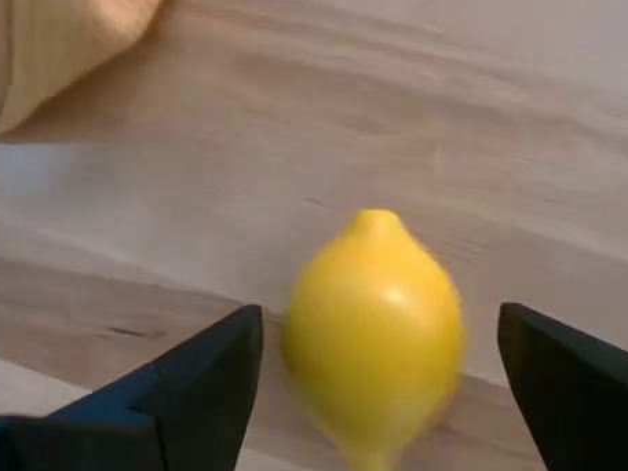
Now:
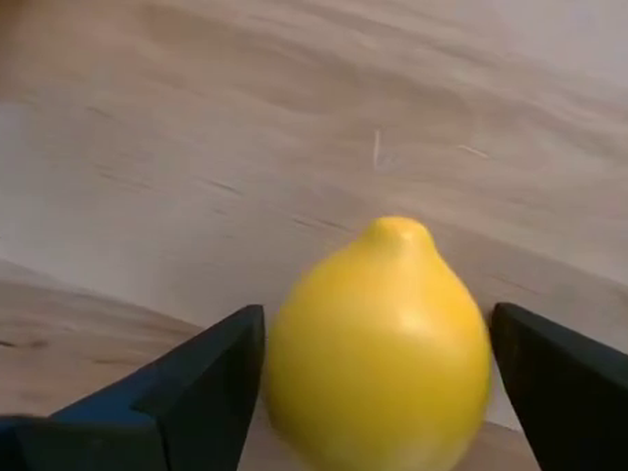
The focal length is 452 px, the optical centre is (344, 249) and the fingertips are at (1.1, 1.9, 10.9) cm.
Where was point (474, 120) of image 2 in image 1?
[521, 133]
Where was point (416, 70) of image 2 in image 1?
[466, 93]
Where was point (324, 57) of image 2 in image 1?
[389, 86]
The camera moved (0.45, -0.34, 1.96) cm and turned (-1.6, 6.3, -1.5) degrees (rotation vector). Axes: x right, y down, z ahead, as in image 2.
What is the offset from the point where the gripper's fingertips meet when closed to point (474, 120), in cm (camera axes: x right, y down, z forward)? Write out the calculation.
Same point in image 1: (521, 133)
Lens distortion: small
Corrected for the turn = (521, 133) rotated by (1.6, -6.3, 1.5) degrees = (470, 128)
Disparity in y = 128 - 120 = 8 px, too small to triangulate
Depth by eye ≈ 10.6 cm
Right of the camera = (x - centre x) × depth / focal length = (474 - 344) × 10.6 / 452 = 3.0 cm
Down from the camera = (y - centre y) × depth / focal length = (120 - 249) × 10.6 / 452 = -3.0 cm
Offset = (right, down, depth) - fingertips = (3.0, -3.0, 10.6) - (1.1, 1.9, 10.9) = (1.9, -4.9, -0.3) cm
Would the fingertips close on that exact spot? no
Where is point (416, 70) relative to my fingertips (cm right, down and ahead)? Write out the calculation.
Same point in image 1: (466, 93)
Lens distortion: small
Corrected for the turn = (466, 93) rotated by (1.6, -6.3, 1.5) degrees = (419, 85)
Disparity in y = 85 - 70 = 15 px
Pixels from centre = 85 - 249 = -164 px
Depth = (focal length × move down - pixels from centre × move ahead) / disparity = (452 × (-0.34) - (-164) × 1.96) / 15 = (-153.68 - (-321.44)) / 15 = 167.76 / 15 = 11.2 cm
Right of the camera = (x - centre x) × depth / focal length = (416 - 344) × 11.2 / 452 = 1.8 cm
Down from the camera = (y - centre y) × depth / focal length = (70 - 249) × 11.2 / 452 = -4.4 cm
Offset = (right, down, depth) - fingertips = (1.8, -4.4, 11.2) - (1.1, 1.9, 10.9) = (0.7, -6.3, 0.3) cm
Would the fingertips close on that exact spot? no
